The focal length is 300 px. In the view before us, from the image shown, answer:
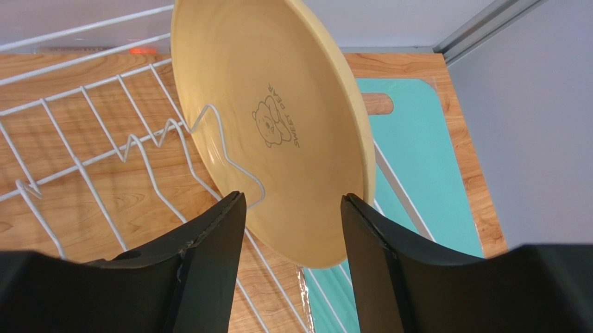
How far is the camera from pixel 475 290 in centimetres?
4.4

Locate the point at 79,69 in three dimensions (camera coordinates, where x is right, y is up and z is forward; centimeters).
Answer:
(-19.7, 8.9, 27.3)

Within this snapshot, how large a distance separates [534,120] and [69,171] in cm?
53.3

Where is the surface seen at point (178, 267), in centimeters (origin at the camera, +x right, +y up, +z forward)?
(-2.6, -2.3, 6.8)

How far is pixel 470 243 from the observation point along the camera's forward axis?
38.7cm

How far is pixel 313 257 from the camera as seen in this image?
0.650ft

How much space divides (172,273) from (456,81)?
0.532 m

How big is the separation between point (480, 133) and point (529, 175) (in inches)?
3.46

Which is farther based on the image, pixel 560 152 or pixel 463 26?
pixel 463 26

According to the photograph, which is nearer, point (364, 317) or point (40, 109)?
point (364, 317)

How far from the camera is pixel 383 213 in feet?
1.147

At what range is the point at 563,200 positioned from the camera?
37.6cm

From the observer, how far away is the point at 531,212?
0.407 metres

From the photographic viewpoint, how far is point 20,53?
0.853ft

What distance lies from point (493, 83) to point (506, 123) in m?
0.062

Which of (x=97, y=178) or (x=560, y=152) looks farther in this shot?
(x=560, y=152)

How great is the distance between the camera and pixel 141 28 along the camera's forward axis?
290mm
